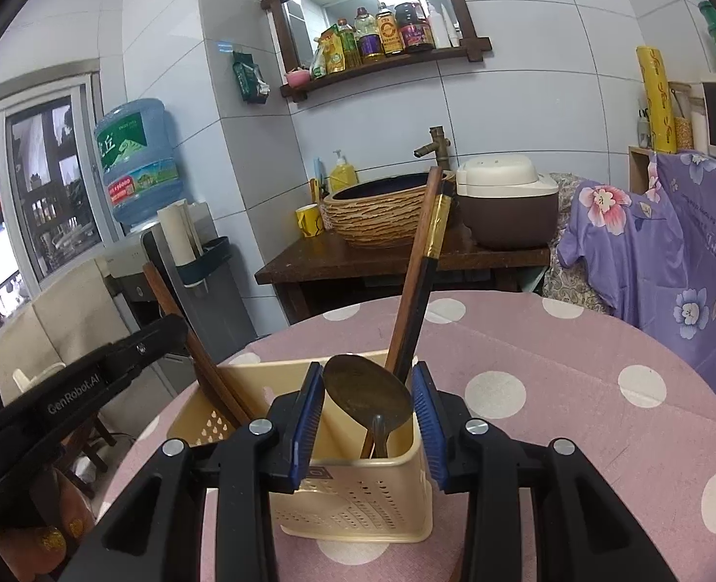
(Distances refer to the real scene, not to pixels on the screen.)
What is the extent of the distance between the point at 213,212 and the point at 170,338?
868 mm

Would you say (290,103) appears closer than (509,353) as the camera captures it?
No

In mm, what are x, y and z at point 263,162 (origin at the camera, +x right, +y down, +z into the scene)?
(-314, -423, 892)

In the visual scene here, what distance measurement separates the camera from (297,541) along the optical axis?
0.187m

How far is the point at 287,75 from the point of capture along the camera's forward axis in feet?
2.814

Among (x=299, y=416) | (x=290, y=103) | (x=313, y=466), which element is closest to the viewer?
(x=299, y=416)

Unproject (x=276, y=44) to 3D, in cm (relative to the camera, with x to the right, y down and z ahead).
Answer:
(-33.6, -98.8, 86.3)

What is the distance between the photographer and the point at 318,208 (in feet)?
3.381

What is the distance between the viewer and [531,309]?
0.392 metres

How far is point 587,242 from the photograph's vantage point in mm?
483

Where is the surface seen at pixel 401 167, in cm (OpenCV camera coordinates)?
(15.3, -44.5, 100.8)

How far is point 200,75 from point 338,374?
3.207 ft

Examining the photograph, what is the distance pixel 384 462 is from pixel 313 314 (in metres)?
0.811

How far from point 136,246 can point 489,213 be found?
0.876 meters

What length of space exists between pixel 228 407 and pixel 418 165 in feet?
3.314

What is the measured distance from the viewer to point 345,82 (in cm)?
89.9

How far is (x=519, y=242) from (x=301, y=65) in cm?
101.8

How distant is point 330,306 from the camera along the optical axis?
97.4 centimetres

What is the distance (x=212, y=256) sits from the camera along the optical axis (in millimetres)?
777

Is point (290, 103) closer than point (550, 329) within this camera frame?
No

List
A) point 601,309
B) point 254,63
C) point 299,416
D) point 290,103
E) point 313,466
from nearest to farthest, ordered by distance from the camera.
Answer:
point 299,416 → point 313,466 → point 601,309 → point 254,63 → point 290,103

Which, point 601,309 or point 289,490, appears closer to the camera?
point 289,490

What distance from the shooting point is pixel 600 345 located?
282mm
